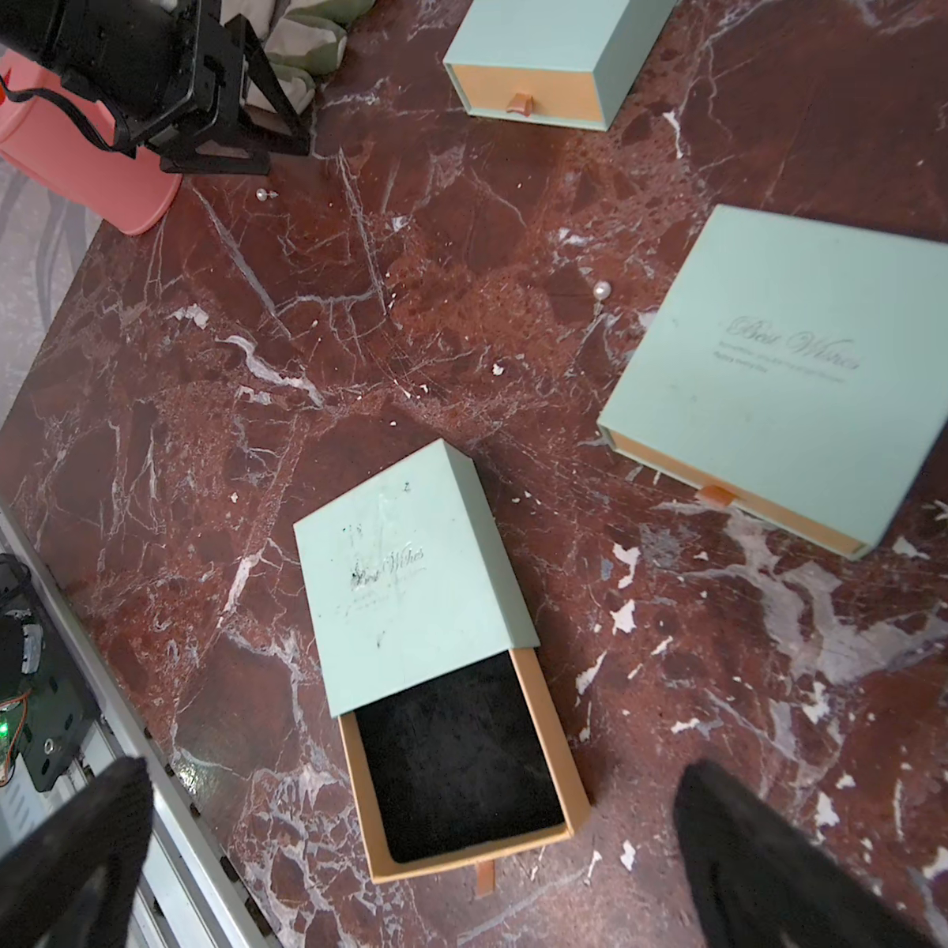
Prompt: Swinging the camera left or right would put the mint box at column 806, row 357 farther from the centre of view. Which is it?
Response: left

Prompt: Gust hitting the mint box at column 806, row 357 on its centre-facing side: would it move right or left in the photo?
Response: right

